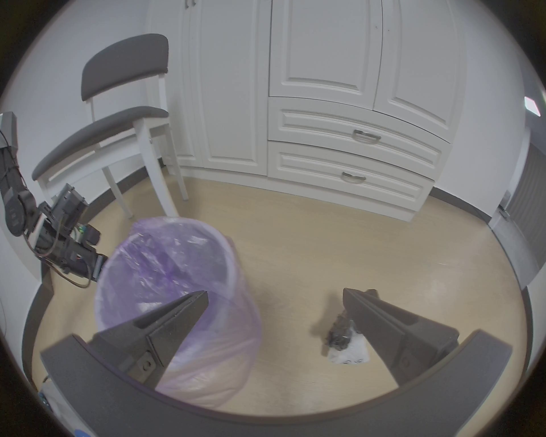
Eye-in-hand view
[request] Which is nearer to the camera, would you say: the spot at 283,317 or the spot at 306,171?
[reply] the spot at 283,317
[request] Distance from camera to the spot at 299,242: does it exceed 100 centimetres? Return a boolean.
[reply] false
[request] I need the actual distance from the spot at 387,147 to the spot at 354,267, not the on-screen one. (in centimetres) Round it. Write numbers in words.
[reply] forty-eight centimetres
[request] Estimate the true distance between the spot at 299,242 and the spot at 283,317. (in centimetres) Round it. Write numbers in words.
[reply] twenty-six centimetres
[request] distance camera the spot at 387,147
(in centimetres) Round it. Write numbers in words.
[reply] forty-six centimetres
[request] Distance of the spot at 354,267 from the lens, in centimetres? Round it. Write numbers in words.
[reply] forty-four centimetres
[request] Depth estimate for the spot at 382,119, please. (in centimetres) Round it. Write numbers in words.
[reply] forty centimetres
